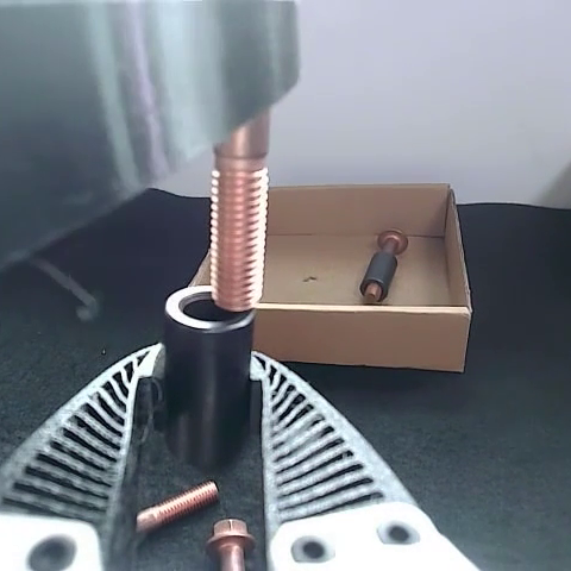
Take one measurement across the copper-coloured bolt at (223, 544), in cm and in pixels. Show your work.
True span ≈ 2.0 cm
Opposite edges: (207, 544), (253, 544)
Span in pixels = 253 − 207 = 46 px
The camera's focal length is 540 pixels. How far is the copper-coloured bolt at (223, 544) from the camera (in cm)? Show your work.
Distance = focal length × true span / span in pixels = 540 × 2.0 / 46 = 23.5 cm
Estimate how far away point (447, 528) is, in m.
0.231
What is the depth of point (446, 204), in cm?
40.1
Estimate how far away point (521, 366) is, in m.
0.299
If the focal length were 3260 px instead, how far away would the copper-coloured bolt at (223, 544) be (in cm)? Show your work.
Distance = focal length × true span / span in pixels = 3260 × 2.0 / 46 = 141.7 cm
